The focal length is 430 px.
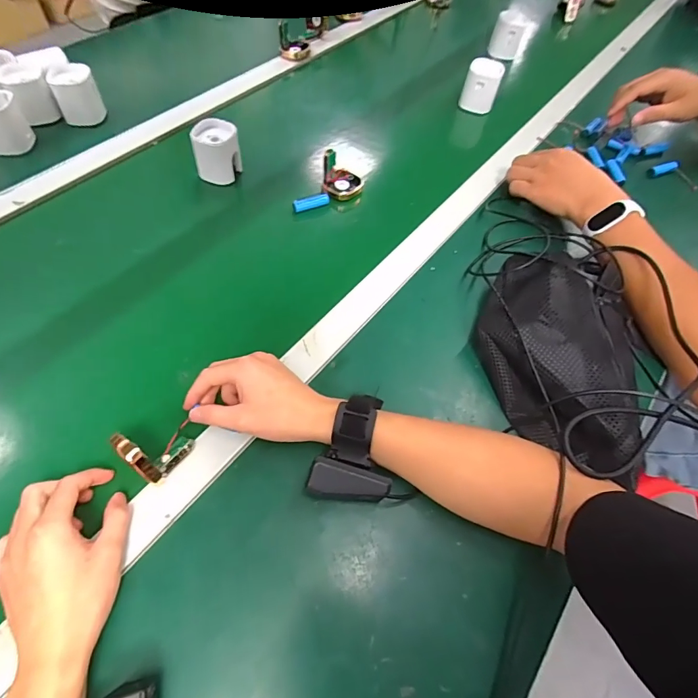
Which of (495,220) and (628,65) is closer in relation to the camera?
(495,220)

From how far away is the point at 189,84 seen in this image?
104.7 cm

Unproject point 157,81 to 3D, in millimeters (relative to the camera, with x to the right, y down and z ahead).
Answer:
(-453, -633, 983)

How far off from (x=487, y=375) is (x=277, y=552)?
0.28m

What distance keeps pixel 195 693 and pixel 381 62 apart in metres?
1.44

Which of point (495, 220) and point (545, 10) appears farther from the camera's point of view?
point (545, 10)

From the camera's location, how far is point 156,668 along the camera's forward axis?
0.31 meters

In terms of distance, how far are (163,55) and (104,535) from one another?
1.08 meters

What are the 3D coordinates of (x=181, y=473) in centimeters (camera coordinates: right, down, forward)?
(-15.0, 11.2, 38.1)

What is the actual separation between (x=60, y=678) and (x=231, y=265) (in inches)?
16.72

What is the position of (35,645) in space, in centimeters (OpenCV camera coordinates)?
(-20.7, 19.6, 27.9)

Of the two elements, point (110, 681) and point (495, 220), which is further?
point (495, 220)

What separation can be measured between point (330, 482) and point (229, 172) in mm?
454

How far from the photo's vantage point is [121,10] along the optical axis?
97.2cm

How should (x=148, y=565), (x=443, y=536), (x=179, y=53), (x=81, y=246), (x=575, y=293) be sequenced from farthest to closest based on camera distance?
(x=179, y=53) > (x=81, y=246) > (x=575, y=293) > (x=443, y=536) > (x=148, y=565)

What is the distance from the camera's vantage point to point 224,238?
0.57m

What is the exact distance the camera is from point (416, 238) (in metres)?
0.57

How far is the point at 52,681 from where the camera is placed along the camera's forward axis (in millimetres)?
269

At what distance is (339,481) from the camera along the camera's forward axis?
14.51 inches

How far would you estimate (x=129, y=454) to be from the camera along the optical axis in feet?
1.12

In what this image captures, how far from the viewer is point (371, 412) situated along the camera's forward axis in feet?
1.20

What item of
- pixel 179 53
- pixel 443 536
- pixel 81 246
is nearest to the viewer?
pixel 443 536

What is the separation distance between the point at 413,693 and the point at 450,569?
91 mm
